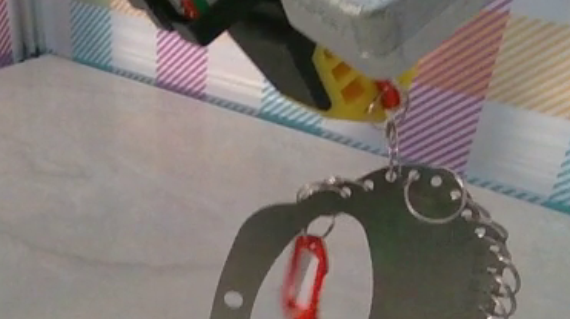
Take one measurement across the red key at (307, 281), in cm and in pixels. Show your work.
Physical size ~ 1.8 cm
Edges: (285, 277), (322, 284)
Apparent size = sqrt((322 - 285)**2 + (284 - 277)**2) = 38 px
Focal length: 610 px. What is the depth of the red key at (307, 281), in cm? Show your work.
Depth = focal length * physical size / apparent size = 610 * 1.8 / 38 = 28.9 cm
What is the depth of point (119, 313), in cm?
43.1
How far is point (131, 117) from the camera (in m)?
0.73
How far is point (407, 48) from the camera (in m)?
0.14
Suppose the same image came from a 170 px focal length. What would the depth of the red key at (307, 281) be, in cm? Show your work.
Depth = focal length * physical size / apparent size = 170 * 1.8 / 38 = 8.1 cm
